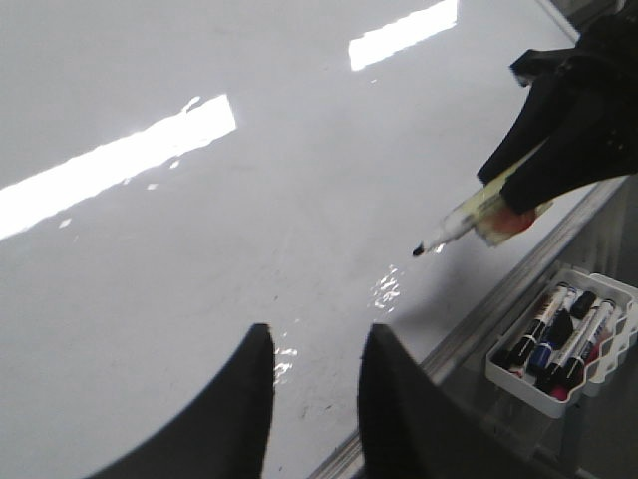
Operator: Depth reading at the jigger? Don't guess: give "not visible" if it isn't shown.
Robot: not visible
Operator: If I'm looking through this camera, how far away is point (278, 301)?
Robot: 12.3 in
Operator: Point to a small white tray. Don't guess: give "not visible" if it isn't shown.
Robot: (603, 340)
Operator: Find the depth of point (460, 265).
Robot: 15.1 in
